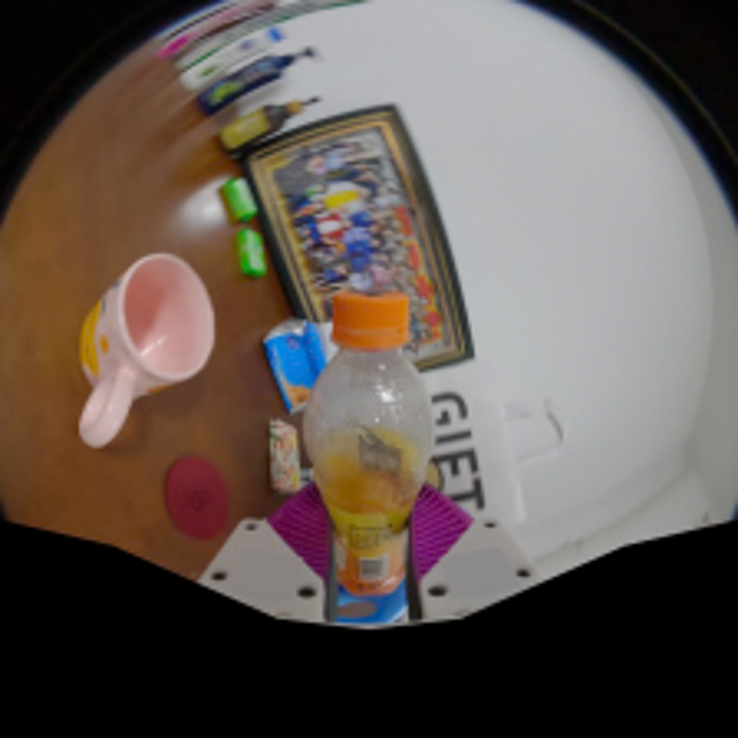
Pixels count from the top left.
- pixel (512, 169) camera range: 0.493 m
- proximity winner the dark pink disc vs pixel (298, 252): The dark pink disc
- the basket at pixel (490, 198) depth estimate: Not visible
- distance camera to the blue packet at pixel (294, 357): 0.461 m
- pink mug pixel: (149, 331)
